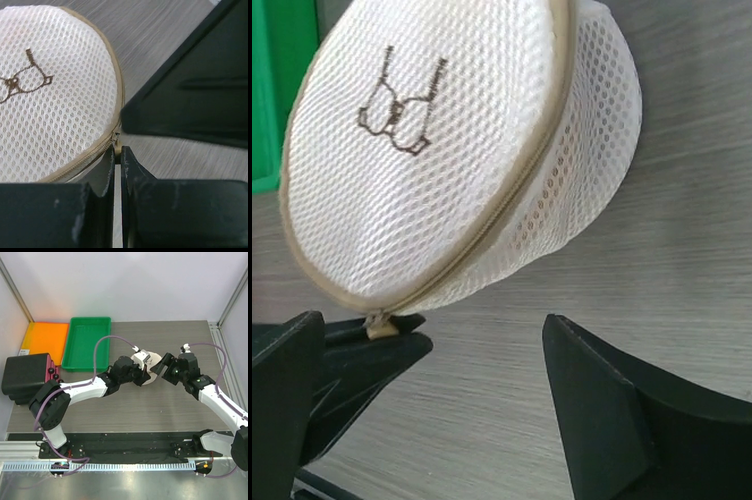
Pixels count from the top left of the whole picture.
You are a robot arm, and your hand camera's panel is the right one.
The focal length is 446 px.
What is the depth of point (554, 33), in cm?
13.5
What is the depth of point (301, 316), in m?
0.139
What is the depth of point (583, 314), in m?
0.268
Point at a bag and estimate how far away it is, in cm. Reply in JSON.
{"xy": [449, 171], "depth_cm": 15.9}
